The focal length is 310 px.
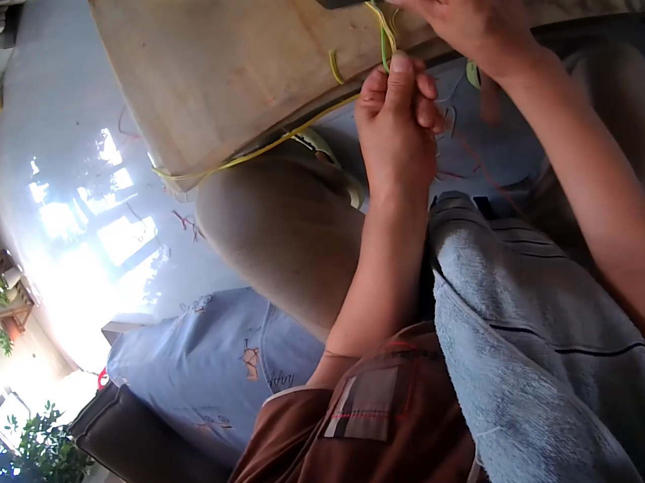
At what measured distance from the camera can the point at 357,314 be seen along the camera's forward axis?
30.4cm

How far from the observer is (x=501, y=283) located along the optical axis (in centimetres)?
19.4

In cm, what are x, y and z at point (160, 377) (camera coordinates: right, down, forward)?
(-41.3, 33.2, 65.6)

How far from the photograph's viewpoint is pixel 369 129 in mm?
231

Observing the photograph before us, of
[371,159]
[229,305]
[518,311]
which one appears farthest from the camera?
[229,305]

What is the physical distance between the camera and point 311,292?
317 mm

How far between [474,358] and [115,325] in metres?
1.628

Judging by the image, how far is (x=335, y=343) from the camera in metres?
0.326

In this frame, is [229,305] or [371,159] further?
[229,305]

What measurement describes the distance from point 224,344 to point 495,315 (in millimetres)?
557

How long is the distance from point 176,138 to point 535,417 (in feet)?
1.219

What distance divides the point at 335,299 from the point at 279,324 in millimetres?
259

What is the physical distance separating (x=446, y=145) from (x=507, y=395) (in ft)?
2.180

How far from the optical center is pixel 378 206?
248 mm

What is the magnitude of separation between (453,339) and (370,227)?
11.9cm

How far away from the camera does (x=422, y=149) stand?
229 millimetres

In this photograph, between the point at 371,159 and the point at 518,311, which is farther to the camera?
the point at 371,159

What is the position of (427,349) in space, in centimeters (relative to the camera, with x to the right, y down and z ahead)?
(7.4, 7.8, 20.8)

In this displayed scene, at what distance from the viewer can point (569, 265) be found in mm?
214

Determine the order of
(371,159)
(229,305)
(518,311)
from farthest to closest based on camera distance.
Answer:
(229,305) > (371,159) > (518,311)

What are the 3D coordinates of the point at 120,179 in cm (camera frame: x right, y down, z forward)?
(-190.6, -58.3, 245.4)

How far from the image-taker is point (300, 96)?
0.828ft
